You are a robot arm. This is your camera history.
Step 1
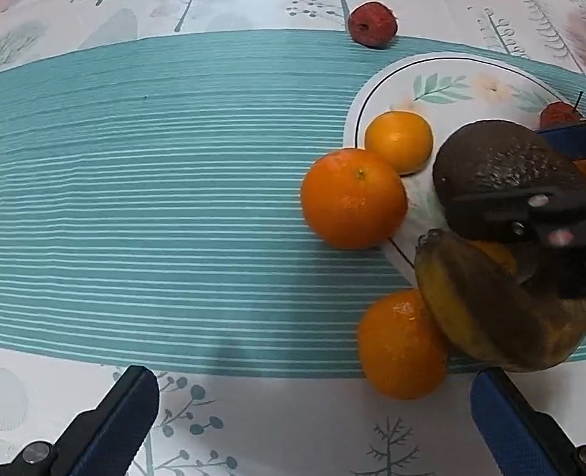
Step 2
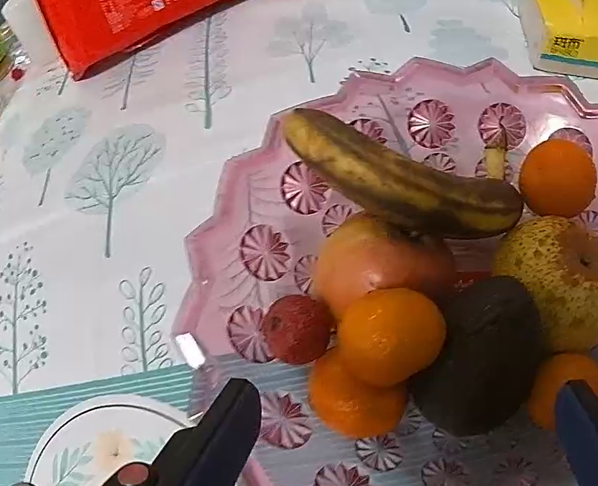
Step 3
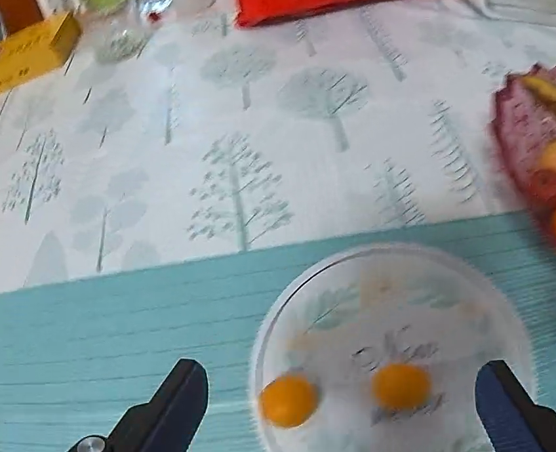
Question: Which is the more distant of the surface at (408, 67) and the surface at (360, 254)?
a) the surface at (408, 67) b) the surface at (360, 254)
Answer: a

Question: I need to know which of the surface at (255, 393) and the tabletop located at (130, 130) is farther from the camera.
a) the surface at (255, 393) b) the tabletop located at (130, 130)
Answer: b

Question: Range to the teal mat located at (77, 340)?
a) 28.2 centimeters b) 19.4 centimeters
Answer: a

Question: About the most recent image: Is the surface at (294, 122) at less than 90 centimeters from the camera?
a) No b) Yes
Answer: b

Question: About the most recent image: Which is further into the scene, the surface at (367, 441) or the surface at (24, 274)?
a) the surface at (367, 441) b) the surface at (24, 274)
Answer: b

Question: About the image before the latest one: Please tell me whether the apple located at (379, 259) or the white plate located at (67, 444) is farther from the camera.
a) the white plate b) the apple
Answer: a

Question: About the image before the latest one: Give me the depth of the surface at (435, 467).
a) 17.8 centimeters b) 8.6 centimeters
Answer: a

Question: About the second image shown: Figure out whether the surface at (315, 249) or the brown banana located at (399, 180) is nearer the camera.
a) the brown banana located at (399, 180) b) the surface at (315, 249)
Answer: a

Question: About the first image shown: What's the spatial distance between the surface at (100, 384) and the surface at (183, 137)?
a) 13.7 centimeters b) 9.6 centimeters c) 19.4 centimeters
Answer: a

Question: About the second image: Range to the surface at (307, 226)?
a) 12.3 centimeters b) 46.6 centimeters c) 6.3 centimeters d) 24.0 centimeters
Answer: d

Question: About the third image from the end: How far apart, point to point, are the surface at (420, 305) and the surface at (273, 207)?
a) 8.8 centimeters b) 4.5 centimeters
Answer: a

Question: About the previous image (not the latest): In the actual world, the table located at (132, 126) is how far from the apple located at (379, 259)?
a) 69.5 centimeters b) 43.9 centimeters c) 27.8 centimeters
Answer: c

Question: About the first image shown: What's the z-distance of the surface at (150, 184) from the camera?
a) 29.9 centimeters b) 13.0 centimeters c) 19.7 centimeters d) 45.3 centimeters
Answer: c

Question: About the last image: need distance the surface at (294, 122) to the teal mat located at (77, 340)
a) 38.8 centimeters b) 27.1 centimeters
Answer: b

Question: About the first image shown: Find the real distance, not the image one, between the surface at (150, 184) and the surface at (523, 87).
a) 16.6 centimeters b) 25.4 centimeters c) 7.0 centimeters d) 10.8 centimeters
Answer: b

